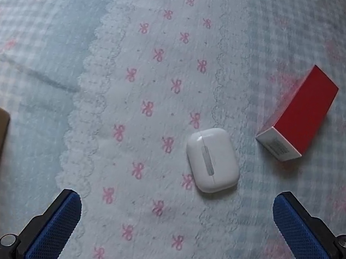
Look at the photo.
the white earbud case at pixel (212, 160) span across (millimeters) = 45
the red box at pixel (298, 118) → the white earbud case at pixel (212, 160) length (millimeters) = 95
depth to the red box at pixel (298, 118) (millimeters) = 204
